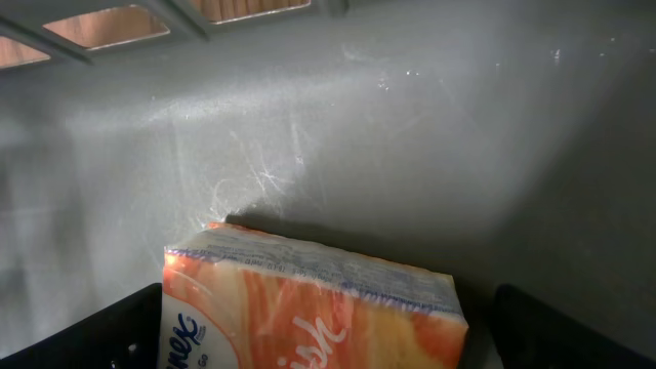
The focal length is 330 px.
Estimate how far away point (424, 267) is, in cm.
9.3
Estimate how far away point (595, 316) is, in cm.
8.7
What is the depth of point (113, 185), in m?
0.107
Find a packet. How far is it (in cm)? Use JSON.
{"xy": [279, 302], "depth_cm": 7.4}
